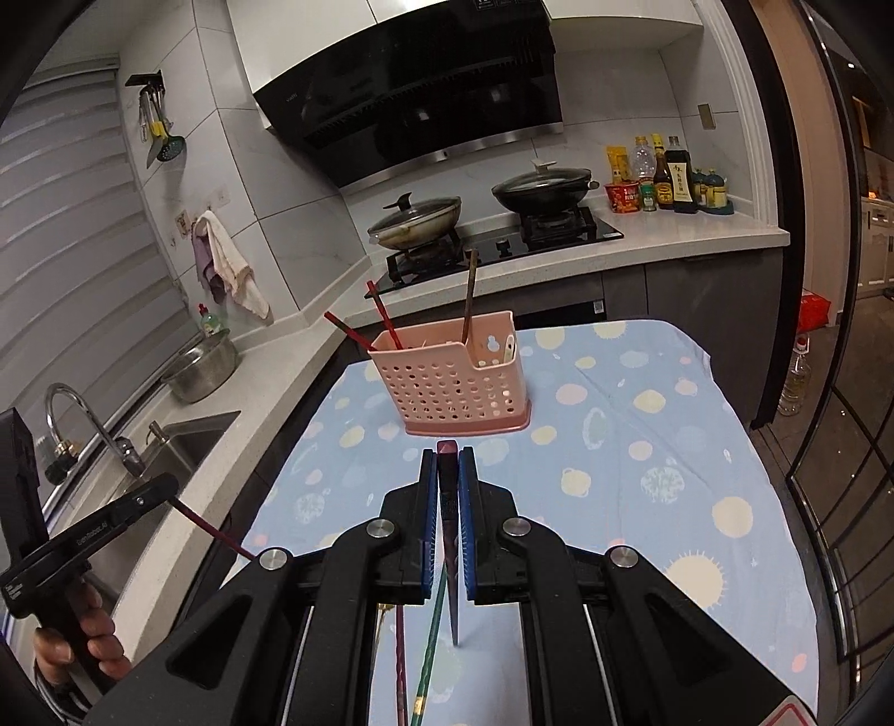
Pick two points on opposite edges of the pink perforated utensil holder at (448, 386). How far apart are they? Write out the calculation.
Actual size ≈ 15.9 cm
Opposite edges: (439, 321), (460, 436)
Size in the image = √((460 - 439)² + (436 - 321)²) = 117 px
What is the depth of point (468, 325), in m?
0.438
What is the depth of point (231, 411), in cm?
65.9
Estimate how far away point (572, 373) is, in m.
0.507
